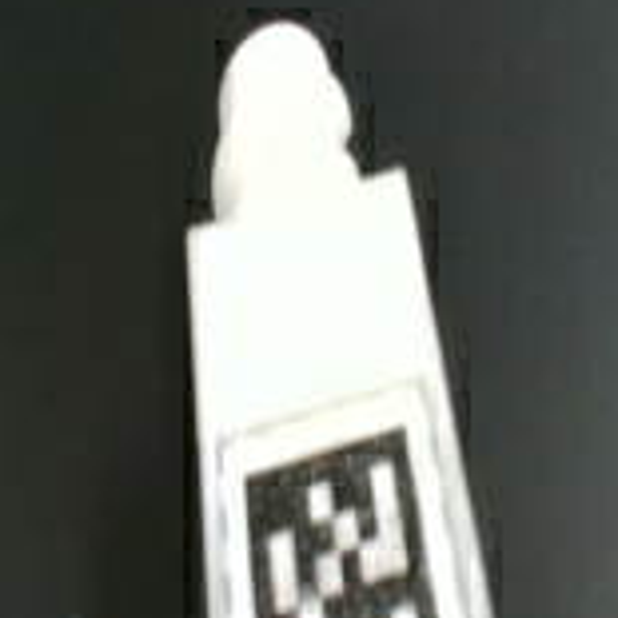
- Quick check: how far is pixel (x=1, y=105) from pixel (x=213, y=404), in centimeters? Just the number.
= 8.3
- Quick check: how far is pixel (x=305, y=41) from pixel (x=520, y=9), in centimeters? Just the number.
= 5.9
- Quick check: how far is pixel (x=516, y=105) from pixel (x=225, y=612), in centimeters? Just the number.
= 8.9
